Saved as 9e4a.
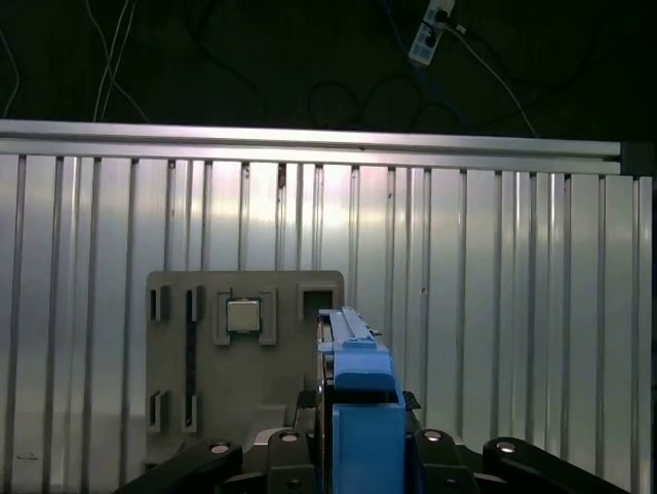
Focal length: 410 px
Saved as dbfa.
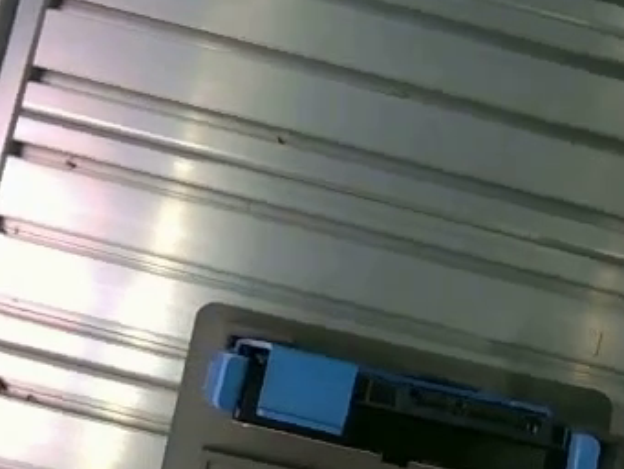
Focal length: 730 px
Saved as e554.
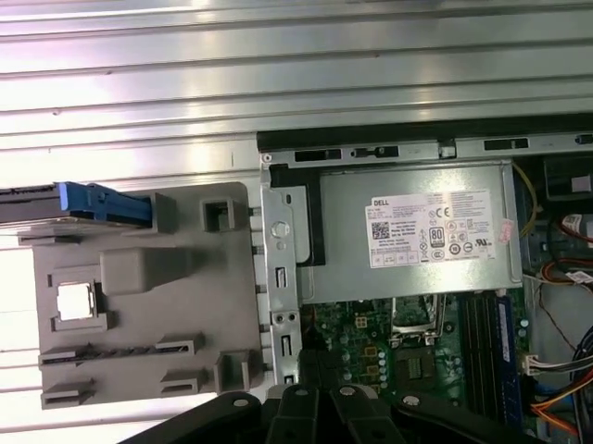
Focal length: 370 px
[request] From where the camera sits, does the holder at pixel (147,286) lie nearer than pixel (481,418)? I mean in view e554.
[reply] No.
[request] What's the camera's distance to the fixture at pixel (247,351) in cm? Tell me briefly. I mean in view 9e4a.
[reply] Maybe 42.5 centimetres.
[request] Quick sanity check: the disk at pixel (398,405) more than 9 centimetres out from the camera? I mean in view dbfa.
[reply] Yes.
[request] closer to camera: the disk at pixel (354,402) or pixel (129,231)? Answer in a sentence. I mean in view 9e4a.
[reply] The disk at pixel (354,402) is nearer the lens.
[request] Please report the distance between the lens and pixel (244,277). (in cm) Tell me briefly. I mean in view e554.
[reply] Roughly 36.8 centimetres from the viewpoint.
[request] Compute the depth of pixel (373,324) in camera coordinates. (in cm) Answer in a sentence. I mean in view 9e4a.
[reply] The depth is 44.0 centimetres.
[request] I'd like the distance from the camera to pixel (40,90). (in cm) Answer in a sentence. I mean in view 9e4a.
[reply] It's about 126.0 centimetres away.
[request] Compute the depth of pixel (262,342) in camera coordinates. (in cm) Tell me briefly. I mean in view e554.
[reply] Roughly 37.1 centimetres.
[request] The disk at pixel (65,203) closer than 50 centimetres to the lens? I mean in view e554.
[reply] Yes.
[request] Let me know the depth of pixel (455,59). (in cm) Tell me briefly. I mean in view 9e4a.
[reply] Close to 129.7 centimetres.
